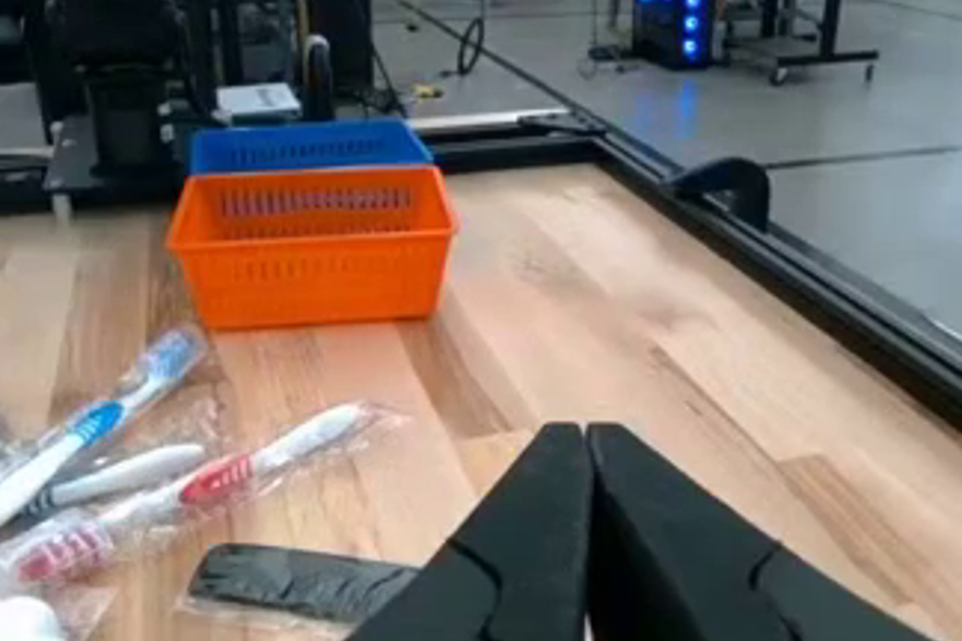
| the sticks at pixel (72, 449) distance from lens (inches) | 16.0 |
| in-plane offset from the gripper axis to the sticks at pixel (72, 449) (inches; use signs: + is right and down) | (-7.4, 5.8) |
